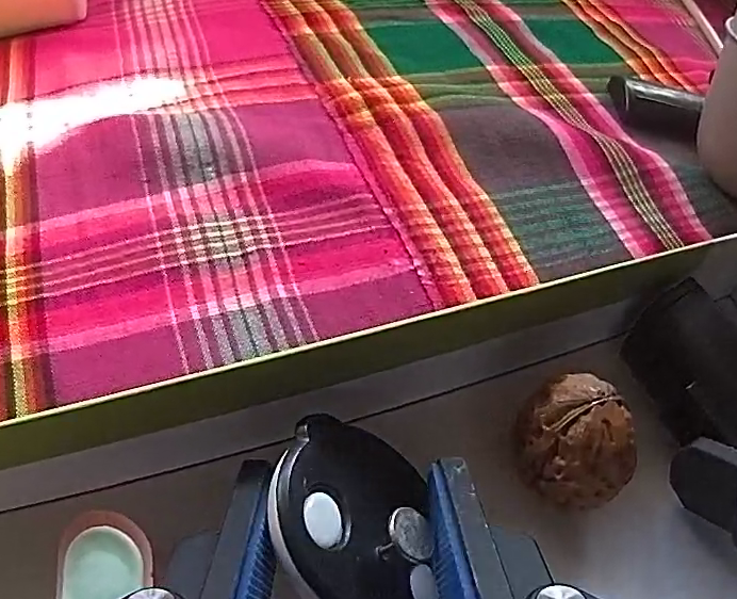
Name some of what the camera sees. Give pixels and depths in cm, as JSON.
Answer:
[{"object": "pale green inset", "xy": [96, 573], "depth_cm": 9.5}, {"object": "brown walnut", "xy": [577, 453], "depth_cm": 11.8}, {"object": "small dark tube", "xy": [655, 101], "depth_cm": 22.8}]

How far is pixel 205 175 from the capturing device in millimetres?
180

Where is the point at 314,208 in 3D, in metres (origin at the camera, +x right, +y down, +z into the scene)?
(-0.015, -0.025, 0.180)

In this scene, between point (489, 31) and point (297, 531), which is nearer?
point (297, 531)

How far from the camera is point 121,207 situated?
170mm

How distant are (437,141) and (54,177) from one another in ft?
0.384

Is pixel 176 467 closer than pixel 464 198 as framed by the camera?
Yes

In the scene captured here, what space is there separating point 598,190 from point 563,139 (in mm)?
21

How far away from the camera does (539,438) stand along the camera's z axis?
0.408 feet

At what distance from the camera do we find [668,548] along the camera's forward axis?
134 mm

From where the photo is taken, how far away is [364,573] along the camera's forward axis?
10.1cm

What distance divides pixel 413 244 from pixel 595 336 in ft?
0.178

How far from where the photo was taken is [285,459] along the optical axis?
4.23 inches

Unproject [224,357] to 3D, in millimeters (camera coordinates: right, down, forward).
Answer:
(-33, 13, 148)

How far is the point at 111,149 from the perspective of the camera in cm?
18.0

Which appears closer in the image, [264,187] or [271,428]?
[271,428]

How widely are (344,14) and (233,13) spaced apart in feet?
0.145

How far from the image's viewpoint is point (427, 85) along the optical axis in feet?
0.724
